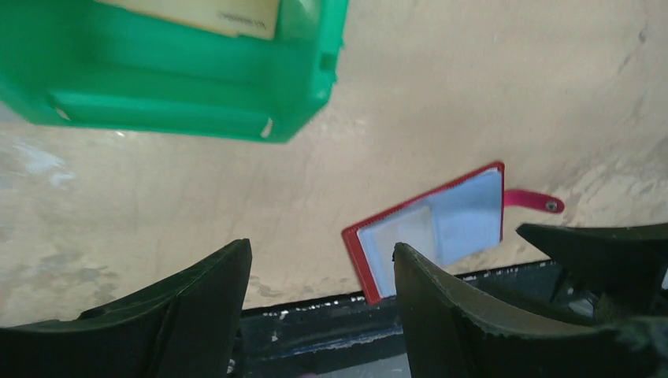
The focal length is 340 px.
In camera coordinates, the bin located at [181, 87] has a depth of 17.2 centimeters.
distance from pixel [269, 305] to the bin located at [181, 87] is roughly 20.8 centimeters
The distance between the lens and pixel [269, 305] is 30.7 centimeters.
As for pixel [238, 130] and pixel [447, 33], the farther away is pixel [447, 33].
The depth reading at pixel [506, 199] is 33.4 centimeters.
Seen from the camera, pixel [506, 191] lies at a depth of 33.1 centimeters.
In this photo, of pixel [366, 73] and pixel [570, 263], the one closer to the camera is pixel [366, 73].
